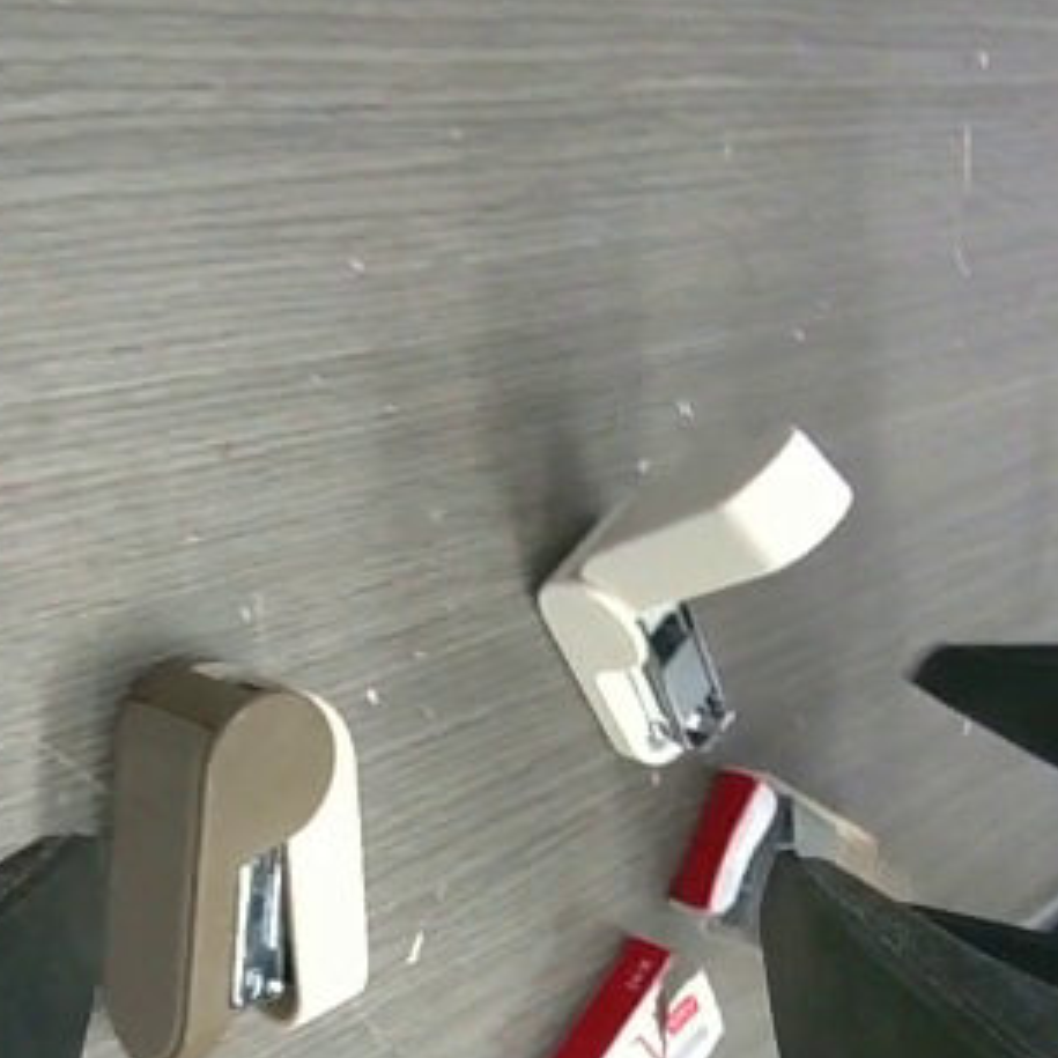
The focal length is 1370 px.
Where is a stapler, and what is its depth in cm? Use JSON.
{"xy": [234, 809], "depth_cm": 21.0}
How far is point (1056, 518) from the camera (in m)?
0.447
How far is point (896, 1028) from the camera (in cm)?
10.5
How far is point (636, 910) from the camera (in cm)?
33.4
